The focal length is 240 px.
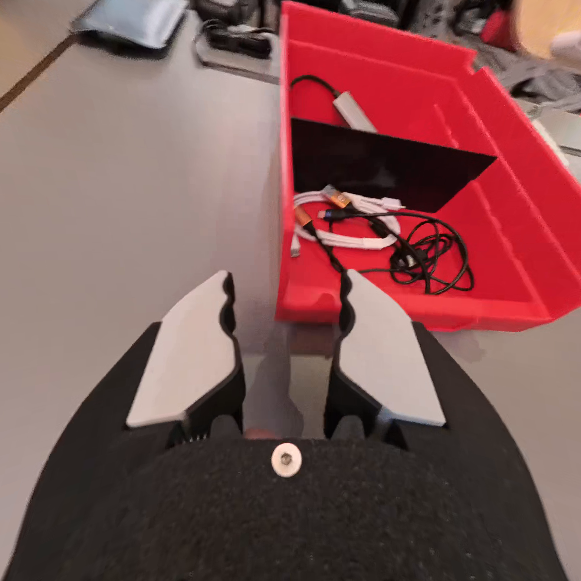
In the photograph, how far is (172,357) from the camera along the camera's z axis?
0.249 feet

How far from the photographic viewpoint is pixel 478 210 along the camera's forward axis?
9.08 inches

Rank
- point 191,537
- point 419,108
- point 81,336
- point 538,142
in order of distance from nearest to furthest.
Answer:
point 191,537
point 81,336
point 538,142
point 419,108

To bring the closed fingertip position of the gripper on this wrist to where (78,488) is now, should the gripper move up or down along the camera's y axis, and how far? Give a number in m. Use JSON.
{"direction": "down", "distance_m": 0.049}

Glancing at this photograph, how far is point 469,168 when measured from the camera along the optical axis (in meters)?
0.227

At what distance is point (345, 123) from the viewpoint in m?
0.308

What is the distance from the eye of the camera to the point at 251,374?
0.567 feet

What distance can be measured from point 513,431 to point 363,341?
204 mm

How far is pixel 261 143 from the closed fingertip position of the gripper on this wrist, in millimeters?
226

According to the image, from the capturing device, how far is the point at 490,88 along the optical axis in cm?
23.5

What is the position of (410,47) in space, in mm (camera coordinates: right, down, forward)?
(123, -249, 250)

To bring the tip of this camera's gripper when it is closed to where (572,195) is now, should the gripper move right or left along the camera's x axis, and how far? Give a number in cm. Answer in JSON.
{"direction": "right", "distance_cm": 19.8}

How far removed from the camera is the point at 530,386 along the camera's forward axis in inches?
8.25

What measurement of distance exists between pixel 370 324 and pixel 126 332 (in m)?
0.167

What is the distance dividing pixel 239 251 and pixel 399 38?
10.61 inches

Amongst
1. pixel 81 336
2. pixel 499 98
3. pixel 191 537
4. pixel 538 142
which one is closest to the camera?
pixel 191 537

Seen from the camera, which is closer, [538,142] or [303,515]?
[303,515]

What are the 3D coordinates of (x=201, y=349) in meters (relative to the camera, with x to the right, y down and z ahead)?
(-0.028, 0.019, 0.078)

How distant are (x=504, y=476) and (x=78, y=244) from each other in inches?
10.48

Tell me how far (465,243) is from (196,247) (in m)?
0.258

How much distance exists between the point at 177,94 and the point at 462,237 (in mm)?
376

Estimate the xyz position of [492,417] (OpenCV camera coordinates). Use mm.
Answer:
(50, 31, 60)

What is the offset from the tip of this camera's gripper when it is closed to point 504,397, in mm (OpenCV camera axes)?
(177, 98, 57)

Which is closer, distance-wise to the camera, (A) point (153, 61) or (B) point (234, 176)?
(B) point (234, 176)

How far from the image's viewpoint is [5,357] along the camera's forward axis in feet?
0.497

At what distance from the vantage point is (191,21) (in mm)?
402

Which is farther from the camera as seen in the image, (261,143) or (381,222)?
(261,143)
